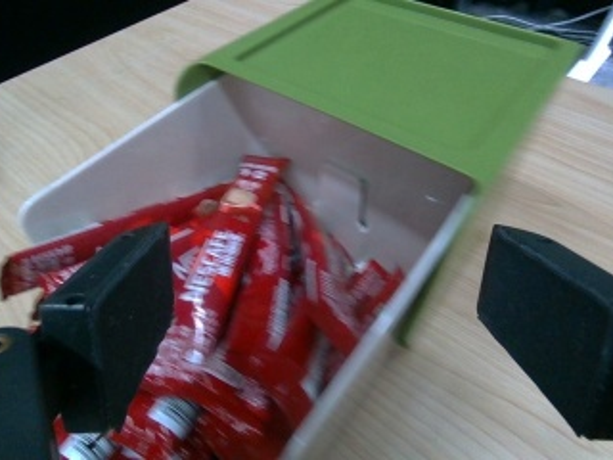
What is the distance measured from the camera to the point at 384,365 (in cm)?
23.1

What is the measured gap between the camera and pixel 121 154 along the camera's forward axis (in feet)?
0.581

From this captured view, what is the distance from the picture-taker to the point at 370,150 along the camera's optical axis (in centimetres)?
19.5

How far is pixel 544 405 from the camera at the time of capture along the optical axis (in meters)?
0.220

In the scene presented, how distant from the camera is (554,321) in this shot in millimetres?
77

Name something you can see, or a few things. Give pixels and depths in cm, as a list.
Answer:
- white box [119,163]: 17.8 cm

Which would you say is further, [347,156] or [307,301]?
[347,156]

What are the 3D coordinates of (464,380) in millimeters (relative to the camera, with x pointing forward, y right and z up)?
(227, 84, -81)

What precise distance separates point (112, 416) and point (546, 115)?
42.3cm

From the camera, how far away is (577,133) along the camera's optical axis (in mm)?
367

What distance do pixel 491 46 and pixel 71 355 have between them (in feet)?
0.729

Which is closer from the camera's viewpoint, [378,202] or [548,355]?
[548,355]

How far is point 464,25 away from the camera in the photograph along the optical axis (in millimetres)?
223

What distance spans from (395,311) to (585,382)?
57 mm

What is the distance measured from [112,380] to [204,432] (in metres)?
0.077

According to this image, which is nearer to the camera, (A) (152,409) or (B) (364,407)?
(A) (152,409)

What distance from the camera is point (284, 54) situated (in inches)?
7.96

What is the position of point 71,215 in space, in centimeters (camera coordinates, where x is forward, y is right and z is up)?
(17.0, -9.9, 0.6)
